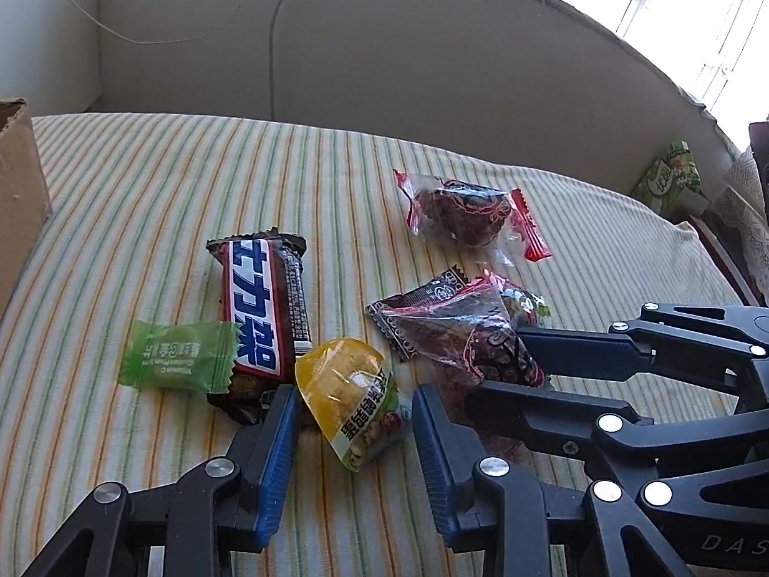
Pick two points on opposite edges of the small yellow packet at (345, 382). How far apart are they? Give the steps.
Physical size ≈ 3.9 cm
Opposite edges: (322, 344), (384, 447)
Size in the image = √((384 - 322)² + (447 - 344)²) = 120 px
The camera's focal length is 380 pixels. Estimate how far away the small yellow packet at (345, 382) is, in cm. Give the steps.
Depth = focal length × physical size / size in the image = 380 × 3.9 / 120 = 12.3 cm
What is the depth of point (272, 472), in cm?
7.9
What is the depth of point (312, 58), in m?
0.491
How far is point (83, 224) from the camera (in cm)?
15.1
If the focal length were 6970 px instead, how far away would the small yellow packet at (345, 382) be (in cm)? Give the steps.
Depth = focal length × physical size / size in the image = 6970 × 3.9 / 120 = 226.5 cm
